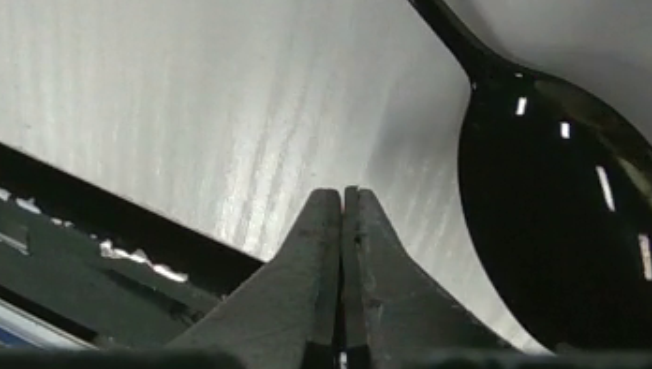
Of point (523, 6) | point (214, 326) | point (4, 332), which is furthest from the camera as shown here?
point (4, 332)

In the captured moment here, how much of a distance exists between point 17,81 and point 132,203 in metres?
0.04

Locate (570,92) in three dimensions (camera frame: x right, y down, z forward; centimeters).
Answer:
(4.0, -1.5, 13.1)

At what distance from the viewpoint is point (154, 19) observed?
0.525 ft

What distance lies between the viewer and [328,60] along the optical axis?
0.493ft

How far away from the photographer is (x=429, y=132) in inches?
5.96

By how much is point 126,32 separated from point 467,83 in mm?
71

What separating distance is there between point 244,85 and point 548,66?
0.06 m

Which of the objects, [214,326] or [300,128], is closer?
[214,326]

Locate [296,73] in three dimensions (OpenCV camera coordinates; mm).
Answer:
(-5, -21, 155)

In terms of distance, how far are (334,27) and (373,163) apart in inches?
1.19

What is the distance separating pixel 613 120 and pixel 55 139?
128 millimetres

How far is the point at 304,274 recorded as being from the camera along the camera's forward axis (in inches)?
3.97

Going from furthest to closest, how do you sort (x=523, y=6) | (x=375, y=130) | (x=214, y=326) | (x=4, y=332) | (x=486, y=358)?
1. (x=4, y=332)
2. (x=375, y=130)
3. (x=523, y=6)
4. (x=214, y=326)
5. (x=486, y=358)

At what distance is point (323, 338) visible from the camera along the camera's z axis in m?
0.08

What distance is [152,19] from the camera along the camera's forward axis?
16.0 cm

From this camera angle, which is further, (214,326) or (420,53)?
(420,53)

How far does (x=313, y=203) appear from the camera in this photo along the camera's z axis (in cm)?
13.5

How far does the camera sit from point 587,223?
0.440ft

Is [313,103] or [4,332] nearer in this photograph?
[313,103]

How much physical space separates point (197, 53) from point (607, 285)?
0.290 ft

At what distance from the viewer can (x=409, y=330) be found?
0.274 ft

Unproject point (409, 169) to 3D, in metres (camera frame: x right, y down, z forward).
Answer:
(0.016, -0.003, 0.159)
